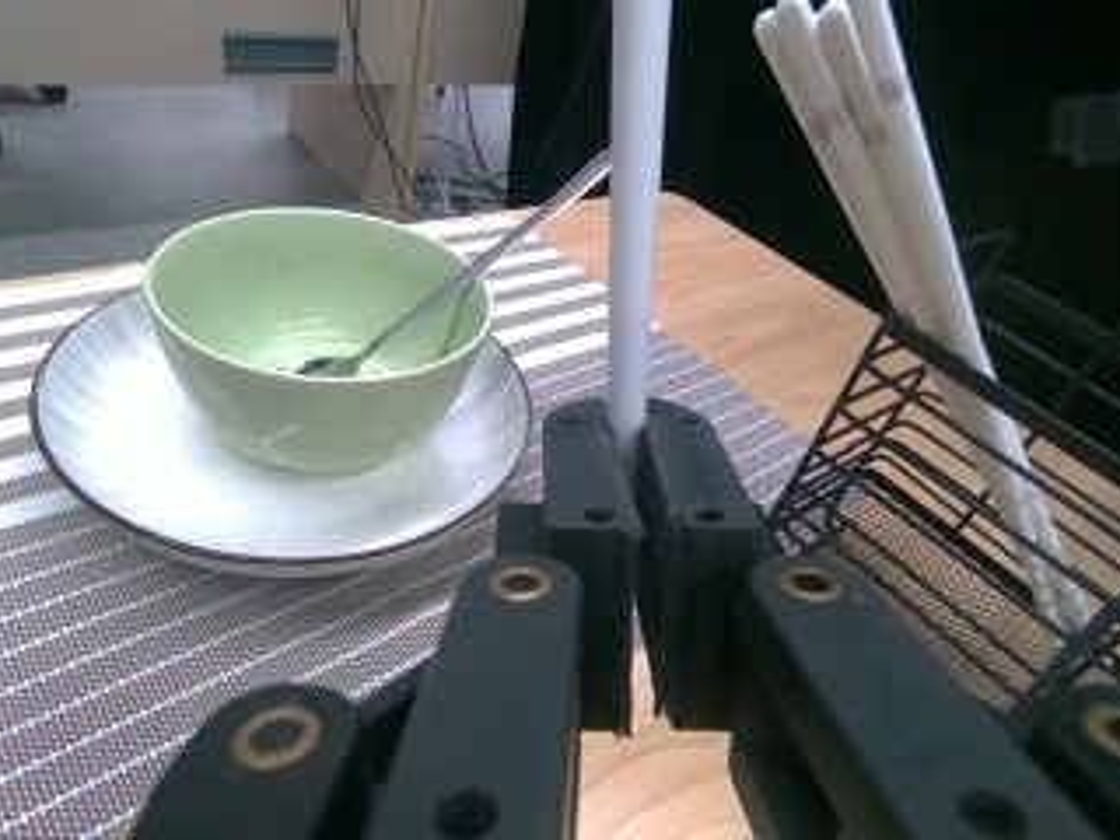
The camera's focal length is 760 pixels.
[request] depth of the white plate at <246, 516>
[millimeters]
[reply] 268 mm
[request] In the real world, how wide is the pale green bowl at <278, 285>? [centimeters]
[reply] 10.1 cm
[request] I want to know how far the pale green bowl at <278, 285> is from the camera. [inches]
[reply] 12.4 in
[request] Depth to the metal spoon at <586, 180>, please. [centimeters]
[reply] 30.2 cm
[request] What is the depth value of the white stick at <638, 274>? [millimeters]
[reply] 96 mm
